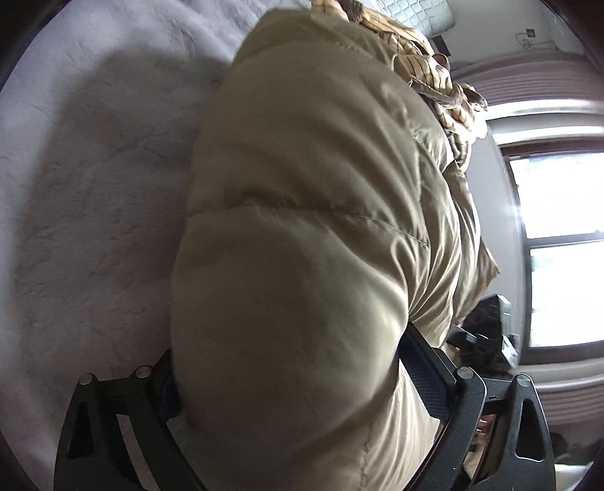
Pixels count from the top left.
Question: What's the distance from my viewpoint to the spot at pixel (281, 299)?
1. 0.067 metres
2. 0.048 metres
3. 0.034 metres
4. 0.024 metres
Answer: 1

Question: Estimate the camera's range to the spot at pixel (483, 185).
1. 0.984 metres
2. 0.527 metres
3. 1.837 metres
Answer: 1

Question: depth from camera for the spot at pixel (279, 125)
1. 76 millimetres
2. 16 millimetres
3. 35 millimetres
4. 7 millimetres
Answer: 1

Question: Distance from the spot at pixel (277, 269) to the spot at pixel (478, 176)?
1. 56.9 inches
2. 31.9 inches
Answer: 1

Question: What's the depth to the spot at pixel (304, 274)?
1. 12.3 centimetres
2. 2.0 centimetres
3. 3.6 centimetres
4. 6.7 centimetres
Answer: 4

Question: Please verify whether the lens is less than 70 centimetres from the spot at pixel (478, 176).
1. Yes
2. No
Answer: 2

